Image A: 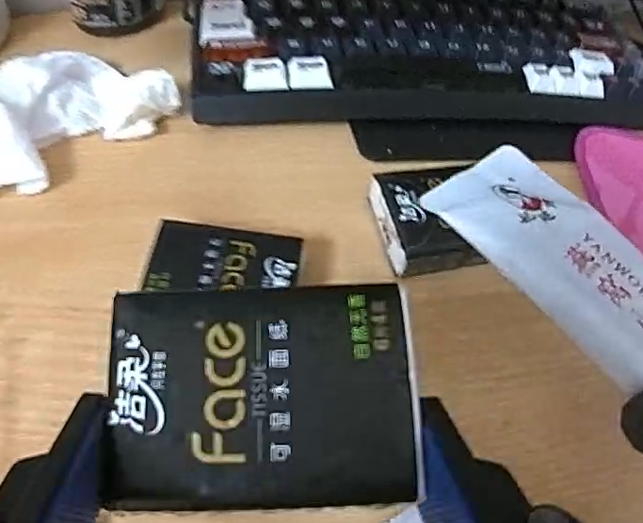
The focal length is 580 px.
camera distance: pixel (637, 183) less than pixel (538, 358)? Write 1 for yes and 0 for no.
0
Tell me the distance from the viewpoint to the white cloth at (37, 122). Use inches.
9.9 inches
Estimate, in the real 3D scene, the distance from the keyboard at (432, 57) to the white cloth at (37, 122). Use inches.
7.9 inches
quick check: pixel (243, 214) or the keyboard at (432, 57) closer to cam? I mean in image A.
pixel (243, 214)
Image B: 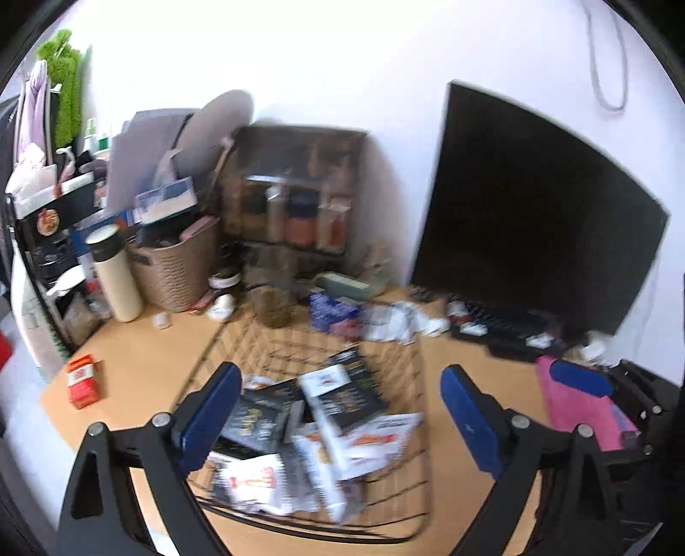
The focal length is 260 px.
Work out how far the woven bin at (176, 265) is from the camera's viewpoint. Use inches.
13.4 inches
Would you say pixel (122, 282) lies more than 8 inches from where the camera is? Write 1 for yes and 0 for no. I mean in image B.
1
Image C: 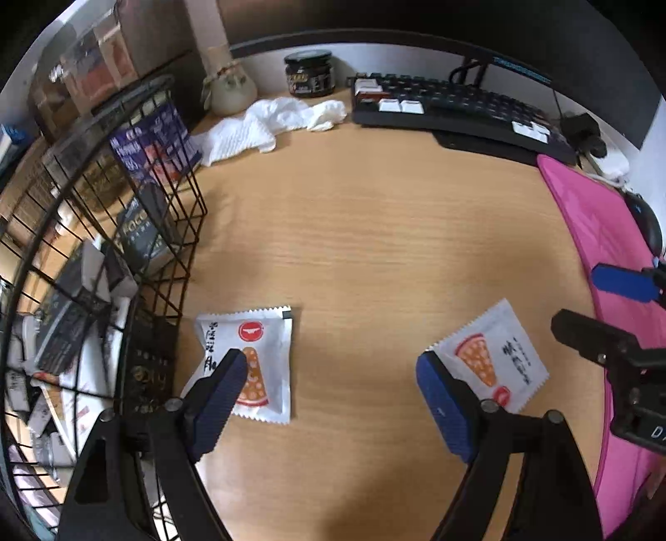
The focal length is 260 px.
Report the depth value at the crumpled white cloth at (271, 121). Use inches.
8.2 inches
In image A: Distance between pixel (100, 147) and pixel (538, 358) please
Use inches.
8.4 inches
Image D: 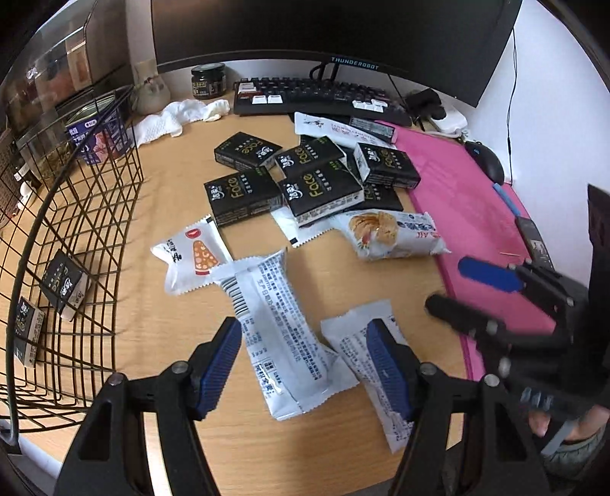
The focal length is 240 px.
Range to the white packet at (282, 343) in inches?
5.1 inches
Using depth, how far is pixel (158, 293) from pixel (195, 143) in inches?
7.4 inches
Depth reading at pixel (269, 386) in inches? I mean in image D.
4.8 inches
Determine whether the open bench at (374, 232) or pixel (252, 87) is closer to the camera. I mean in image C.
the open bench at (374, 232)
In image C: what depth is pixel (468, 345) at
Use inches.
4.4 inches
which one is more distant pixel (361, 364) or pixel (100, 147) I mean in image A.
pixel (100, 147)
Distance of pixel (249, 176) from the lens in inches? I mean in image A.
9.9 inches
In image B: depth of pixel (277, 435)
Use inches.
7.4 inches
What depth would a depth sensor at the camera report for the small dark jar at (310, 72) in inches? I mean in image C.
8.7 inches
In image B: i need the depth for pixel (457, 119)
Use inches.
9.6 inches
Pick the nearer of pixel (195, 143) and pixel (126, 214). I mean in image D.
pixel (126, 214)
